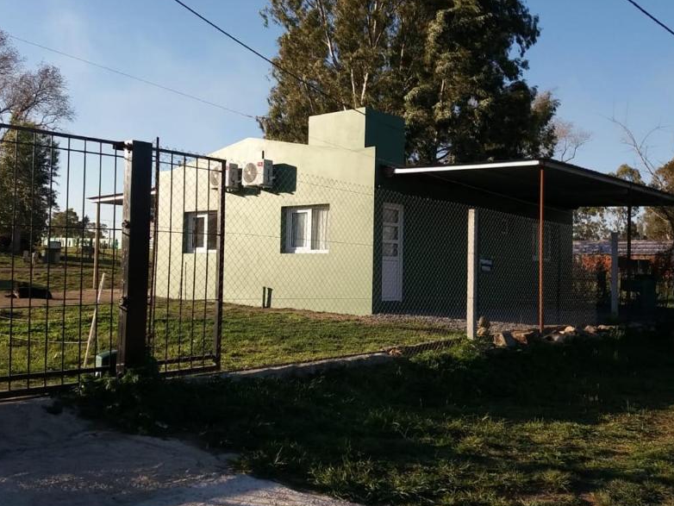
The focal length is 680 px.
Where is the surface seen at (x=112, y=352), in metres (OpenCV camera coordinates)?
(-1.83, 0.81, 5.56)

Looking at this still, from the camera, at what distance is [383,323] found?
11134 millimetres

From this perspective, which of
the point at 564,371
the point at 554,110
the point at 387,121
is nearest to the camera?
the point at 564,371

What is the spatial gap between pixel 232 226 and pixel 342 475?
11792 mm

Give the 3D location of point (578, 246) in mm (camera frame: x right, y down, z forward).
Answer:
(9201, -267, 25874)

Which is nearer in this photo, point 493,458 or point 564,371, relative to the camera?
point 493,458

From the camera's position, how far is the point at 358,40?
84.9ft

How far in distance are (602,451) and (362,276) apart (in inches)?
300

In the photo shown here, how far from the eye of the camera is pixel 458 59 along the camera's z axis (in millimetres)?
22392

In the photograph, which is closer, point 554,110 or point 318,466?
point 318,466

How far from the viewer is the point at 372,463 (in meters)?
4.67

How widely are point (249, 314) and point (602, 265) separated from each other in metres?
10.0

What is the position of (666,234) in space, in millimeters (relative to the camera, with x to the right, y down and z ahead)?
(13455, -743, 27740)

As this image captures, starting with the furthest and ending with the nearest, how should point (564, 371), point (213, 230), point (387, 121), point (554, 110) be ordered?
point (554, 110) > point (213, 230) > point (387, 121) > point (564, 371)

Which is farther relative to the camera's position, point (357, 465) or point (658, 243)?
point (658, 243)

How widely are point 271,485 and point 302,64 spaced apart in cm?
2552

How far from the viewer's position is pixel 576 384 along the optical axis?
8362 millimetres

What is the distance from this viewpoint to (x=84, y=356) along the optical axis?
7.99 metres

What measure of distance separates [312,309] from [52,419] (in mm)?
8802

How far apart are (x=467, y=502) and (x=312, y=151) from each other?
10431 millimetres

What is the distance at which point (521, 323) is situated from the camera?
11995 millimetres

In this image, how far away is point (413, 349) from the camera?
803cm

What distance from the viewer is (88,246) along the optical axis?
7406 mm
